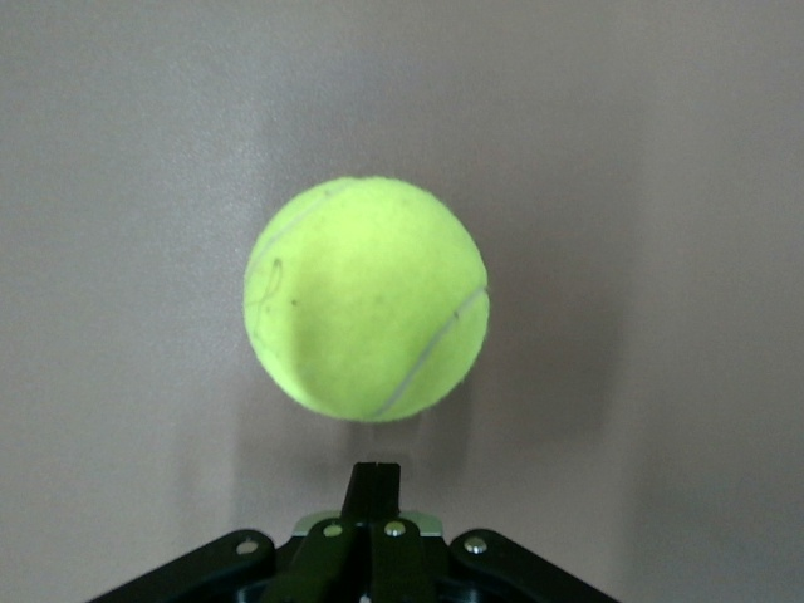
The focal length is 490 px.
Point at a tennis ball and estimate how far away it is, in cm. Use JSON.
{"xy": [367, 298], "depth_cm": 10.7}
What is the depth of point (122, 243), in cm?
15.1
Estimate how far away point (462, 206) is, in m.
0.160
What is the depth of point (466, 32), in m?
0.155
